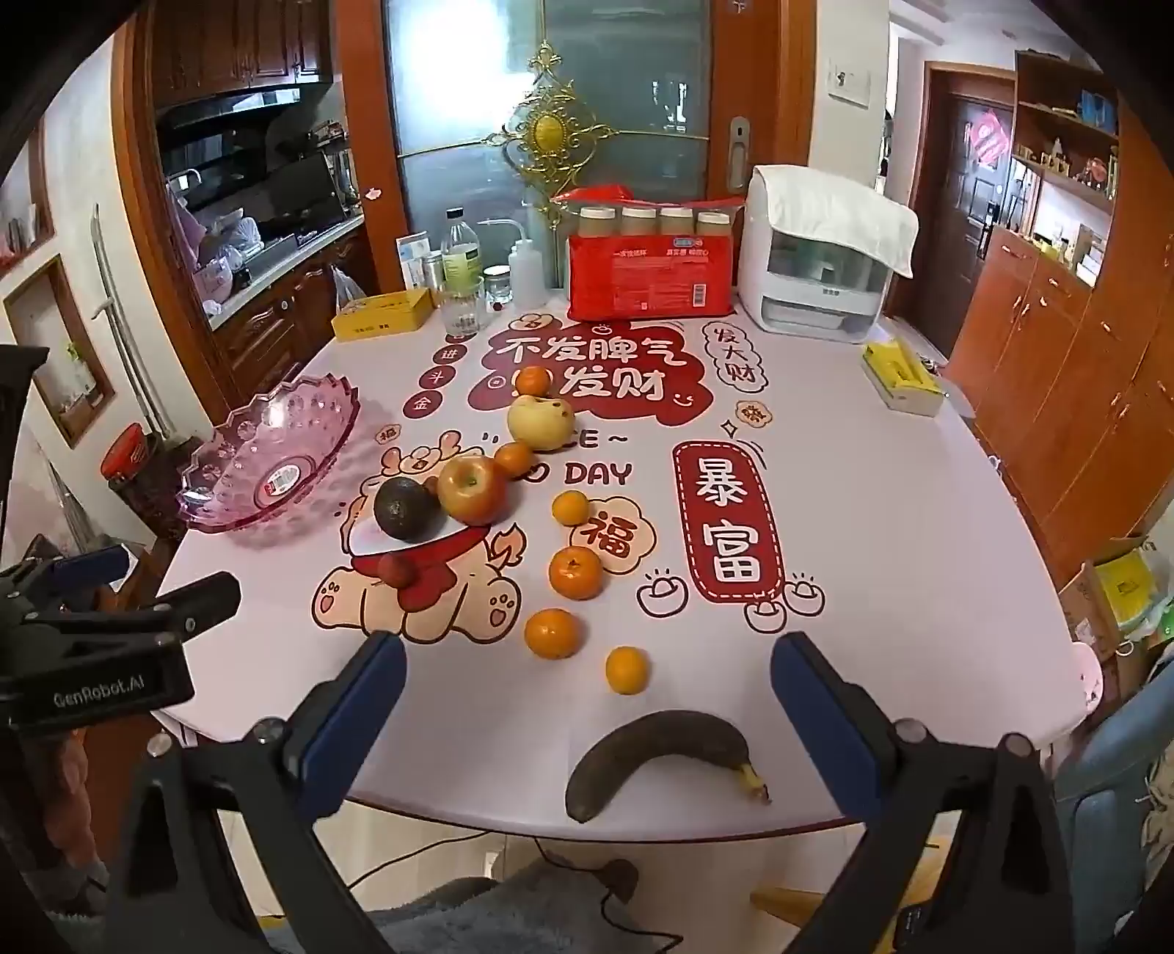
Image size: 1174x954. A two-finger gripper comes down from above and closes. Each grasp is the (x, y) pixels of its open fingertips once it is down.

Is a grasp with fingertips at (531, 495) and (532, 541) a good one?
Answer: No

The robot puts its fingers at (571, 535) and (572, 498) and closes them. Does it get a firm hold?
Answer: Yes

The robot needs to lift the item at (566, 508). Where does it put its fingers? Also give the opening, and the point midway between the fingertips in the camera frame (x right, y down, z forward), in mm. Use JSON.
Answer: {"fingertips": [[547, 518], [595, 514]], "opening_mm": 46, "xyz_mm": [-16, 10, 423]}

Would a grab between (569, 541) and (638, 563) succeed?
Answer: No

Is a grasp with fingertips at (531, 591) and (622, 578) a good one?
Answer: Yes

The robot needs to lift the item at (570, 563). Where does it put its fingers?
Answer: [[538, 584], [615, 578]]

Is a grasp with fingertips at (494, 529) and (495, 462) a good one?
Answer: Yes

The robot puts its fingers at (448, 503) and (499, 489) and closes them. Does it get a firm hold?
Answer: No

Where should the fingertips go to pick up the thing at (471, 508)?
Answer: [[431, 508], [517, 485]]

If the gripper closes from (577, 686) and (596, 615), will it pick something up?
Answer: No

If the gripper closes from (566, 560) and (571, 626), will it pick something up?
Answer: No

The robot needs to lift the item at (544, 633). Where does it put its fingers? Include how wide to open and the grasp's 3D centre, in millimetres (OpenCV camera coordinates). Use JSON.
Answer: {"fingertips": [[514, 650], [591, 634]], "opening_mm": 61, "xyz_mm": [-28, 106, 337]}

